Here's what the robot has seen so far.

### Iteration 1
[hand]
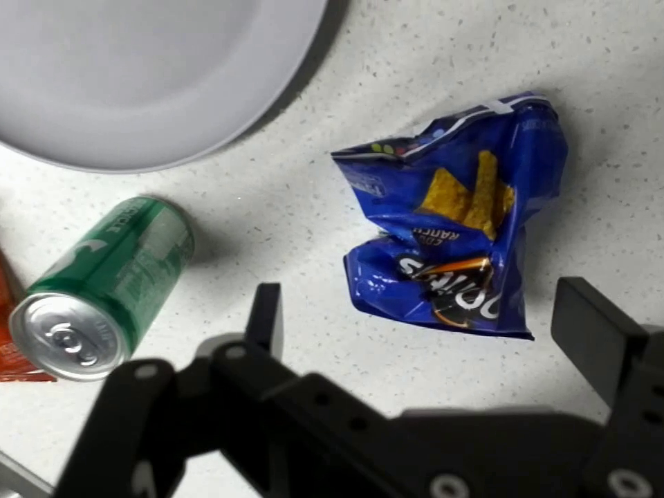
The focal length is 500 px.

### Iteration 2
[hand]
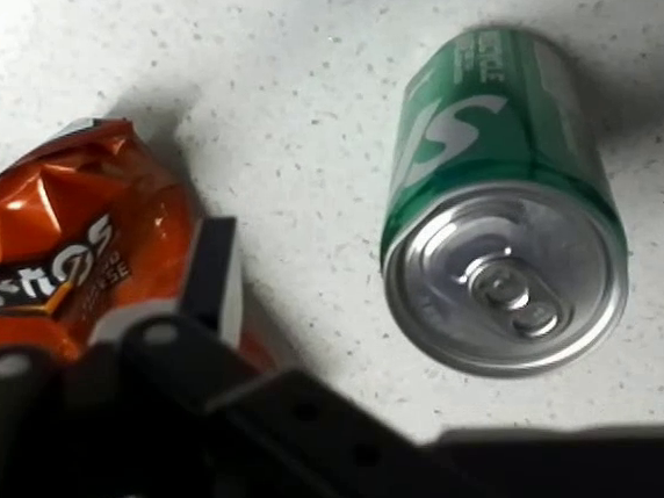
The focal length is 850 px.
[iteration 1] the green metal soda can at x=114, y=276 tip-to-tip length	11 centimeters
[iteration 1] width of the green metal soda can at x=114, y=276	5 centimeters
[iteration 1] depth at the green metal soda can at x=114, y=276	24 centimeters
